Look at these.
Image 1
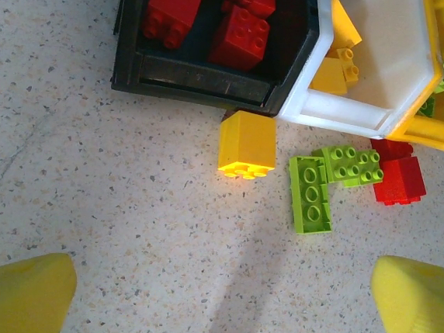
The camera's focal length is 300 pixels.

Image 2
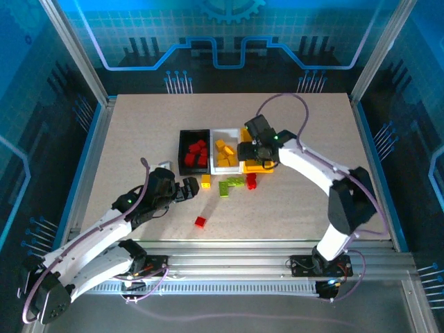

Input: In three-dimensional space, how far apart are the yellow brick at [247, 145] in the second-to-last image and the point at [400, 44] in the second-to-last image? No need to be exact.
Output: 18 cm.
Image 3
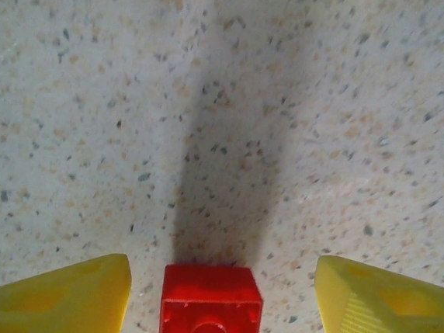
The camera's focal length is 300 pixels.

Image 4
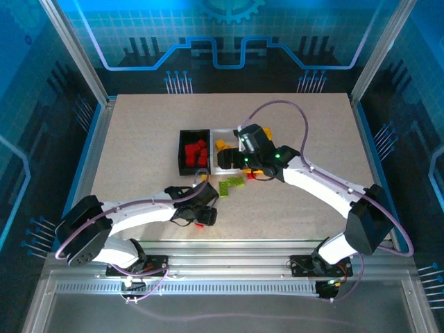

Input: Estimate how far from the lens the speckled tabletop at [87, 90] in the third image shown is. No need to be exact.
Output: 10 cm.
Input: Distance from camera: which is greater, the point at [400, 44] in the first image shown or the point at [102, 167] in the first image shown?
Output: The point at [400, 44] in the first image shown.
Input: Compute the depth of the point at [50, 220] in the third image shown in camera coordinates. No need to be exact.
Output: 10 cm.
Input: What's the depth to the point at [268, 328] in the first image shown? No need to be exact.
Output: 23 cm.
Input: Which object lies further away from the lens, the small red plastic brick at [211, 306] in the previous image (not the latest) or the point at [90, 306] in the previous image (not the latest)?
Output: The small red plastic brick at [211, 306] in the previous image (not the latest).
